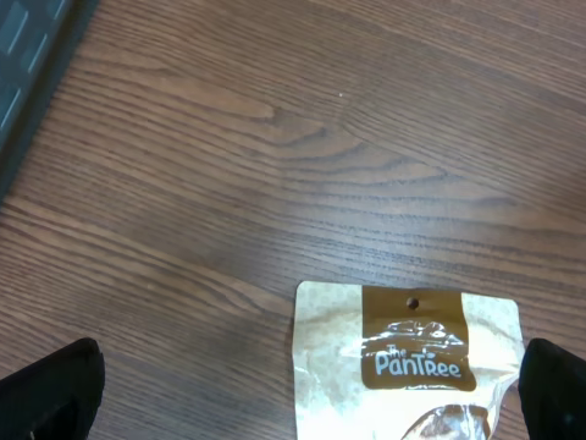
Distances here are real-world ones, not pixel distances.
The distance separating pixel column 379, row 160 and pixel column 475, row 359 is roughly 6 inches.
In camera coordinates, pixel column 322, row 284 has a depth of 11 inches.
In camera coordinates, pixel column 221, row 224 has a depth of 11 inches.
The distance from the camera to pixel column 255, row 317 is 11 inches.
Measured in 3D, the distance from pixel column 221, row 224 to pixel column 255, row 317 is 3 inches.
